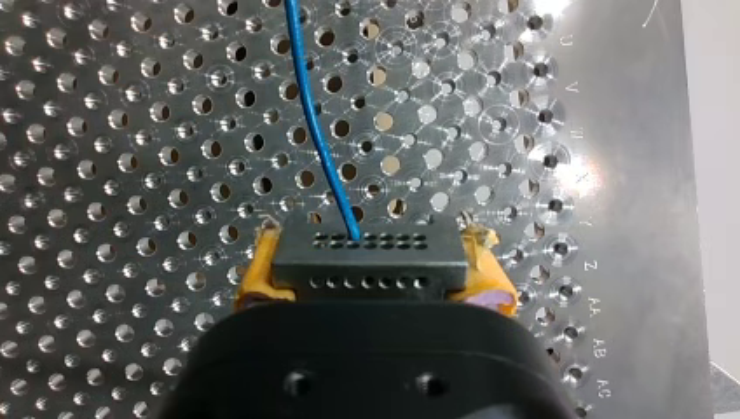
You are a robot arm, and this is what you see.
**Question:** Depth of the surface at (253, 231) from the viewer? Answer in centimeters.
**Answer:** approx. 24.8 cm

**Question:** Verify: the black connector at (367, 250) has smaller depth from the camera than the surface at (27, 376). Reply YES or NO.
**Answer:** YES

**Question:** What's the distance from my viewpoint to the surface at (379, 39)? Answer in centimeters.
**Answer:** approx. 23.6 cm

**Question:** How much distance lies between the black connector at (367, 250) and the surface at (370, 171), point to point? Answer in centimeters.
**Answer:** approx. 13.0 cm

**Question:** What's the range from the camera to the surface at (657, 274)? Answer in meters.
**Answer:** approx. 0.241 m

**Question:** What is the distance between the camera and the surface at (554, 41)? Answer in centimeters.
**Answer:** approx. 23.2 cm

